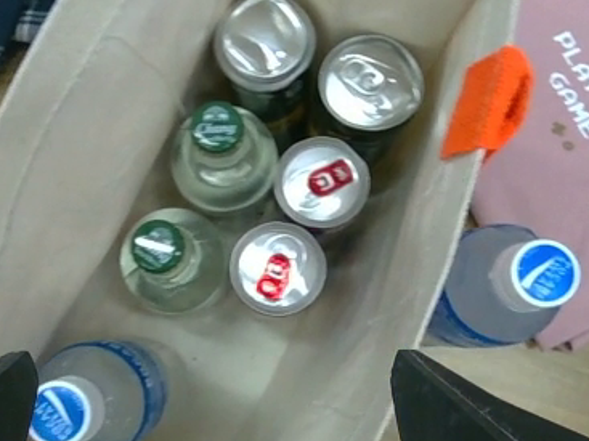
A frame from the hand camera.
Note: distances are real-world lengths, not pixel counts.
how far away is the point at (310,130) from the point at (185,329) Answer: About 177mm.
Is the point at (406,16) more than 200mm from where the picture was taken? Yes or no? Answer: Yes.
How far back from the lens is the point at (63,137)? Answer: About 268mm.
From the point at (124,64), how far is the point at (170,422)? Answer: About 278mm.
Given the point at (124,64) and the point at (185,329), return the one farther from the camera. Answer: The point at (185,329).
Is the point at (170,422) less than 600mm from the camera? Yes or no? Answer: Yes.
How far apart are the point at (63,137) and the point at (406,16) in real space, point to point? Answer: About 178mm.
